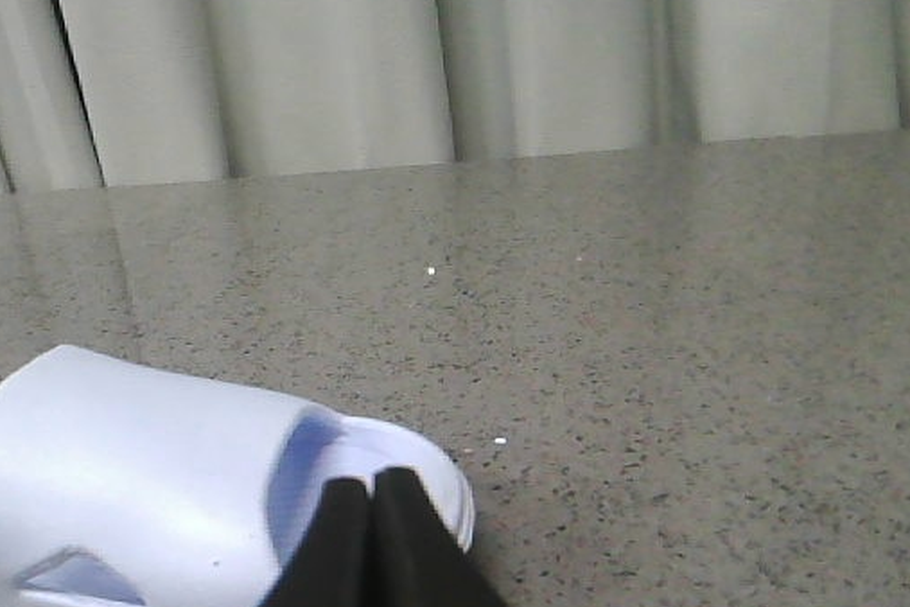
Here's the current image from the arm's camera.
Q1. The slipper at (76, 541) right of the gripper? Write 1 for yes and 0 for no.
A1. 0

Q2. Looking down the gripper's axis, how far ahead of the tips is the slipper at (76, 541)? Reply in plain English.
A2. Looking down the gripper's axis, the fingertips are behind the slipper at (76, 541) by 7.3 cm.

